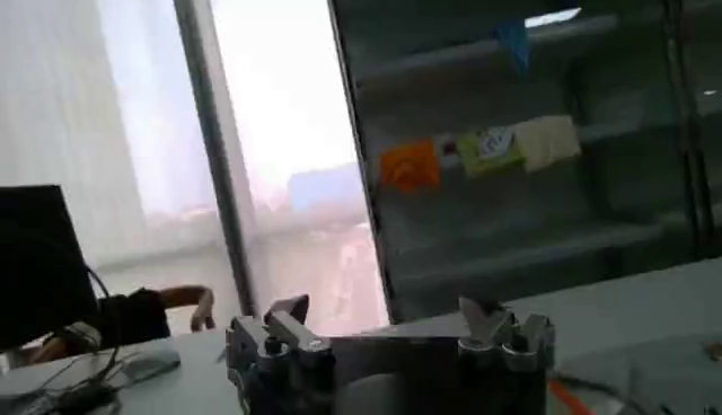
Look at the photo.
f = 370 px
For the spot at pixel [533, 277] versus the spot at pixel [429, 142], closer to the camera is the spot at pixel [429, 142].
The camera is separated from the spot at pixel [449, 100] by 1.57 metres.
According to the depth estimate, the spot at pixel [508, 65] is 1.54 metres from the camera.
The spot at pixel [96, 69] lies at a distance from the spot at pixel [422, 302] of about 1.89 metres.
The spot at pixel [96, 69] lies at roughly 1.79 metres from the camera.
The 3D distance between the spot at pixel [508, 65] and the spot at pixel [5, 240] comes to 1.68 metres.
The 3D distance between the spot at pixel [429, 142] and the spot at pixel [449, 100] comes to 0.47 metres.
